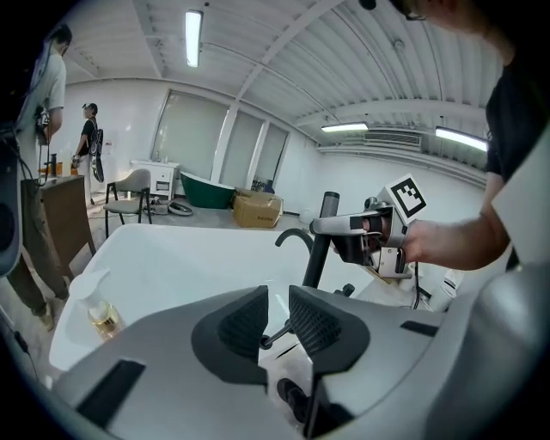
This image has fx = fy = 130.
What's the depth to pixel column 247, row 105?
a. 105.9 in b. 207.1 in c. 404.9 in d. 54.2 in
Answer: a.
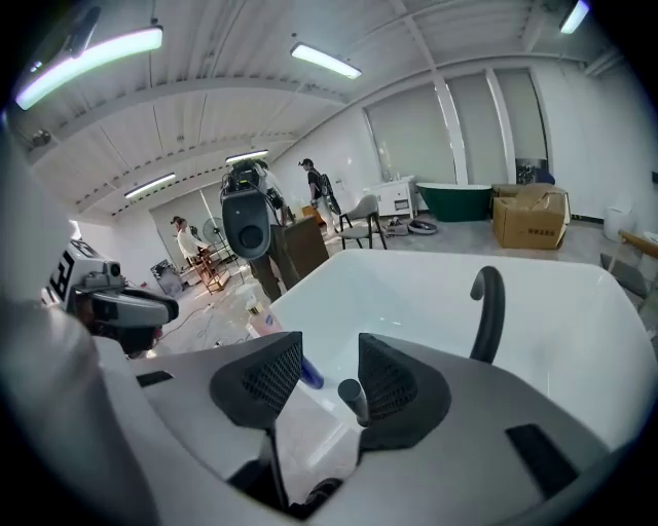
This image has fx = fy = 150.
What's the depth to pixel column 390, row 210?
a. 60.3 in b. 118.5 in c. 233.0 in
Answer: b.
